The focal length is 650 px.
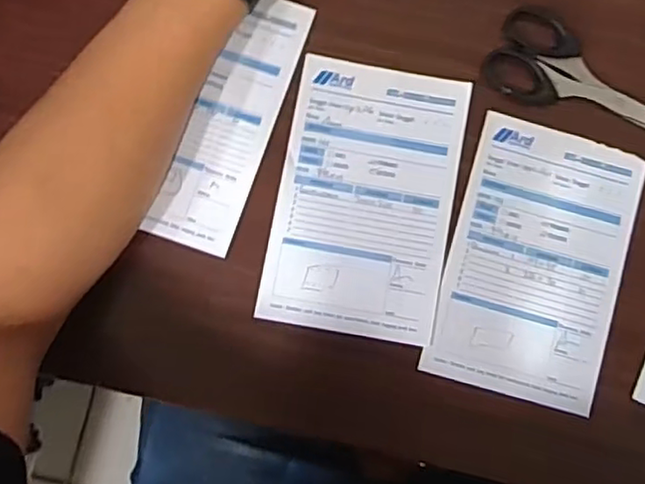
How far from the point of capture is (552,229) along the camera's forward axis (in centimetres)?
39.9

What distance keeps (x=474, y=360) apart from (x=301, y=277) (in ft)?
0.376

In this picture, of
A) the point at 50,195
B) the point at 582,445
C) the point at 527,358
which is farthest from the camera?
the point at 582,445

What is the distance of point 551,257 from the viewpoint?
39.5 centimetres

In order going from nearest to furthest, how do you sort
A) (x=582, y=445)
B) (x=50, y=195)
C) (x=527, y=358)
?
(x=50, y=195) → (x=527, y=358) → (x=582, y=445)

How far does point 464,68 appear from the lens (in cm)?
40.9

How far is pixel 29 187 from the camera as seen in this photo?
0.322 metres

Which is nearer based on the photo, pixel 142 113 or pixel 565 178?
pixel 142 113

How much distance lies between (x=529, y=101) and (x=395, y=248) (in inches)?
4.87

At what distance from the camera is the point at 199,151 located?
0.402 m

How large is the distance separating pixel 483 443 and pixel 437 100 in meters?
0.259

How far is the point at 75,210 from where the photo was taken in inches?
13.08

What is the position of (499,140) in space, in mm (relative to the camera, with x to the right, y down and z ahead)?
(110, -63, 397)

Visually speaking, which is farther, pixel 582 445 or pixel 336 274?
pixel 582 445

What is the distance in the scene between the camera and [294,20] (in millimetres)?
404

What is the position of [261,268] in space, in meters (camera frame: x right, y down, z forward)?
(-0.036, 0.015, 0.394)

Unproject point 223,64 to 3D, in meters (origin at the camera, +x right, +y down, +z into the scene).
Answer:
(-0.061, -0.111, 0.405)

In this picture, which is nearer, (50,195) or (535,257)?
(50,195)

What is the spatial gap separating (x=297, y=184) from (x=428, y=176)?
0.263ft

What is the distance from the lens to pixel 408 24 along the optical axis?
0.411 m

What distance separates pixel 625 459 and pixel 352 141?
11.47 inches

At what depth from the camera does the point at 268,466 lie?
553 mm

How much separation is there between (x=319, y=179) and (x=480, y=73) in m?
0.121
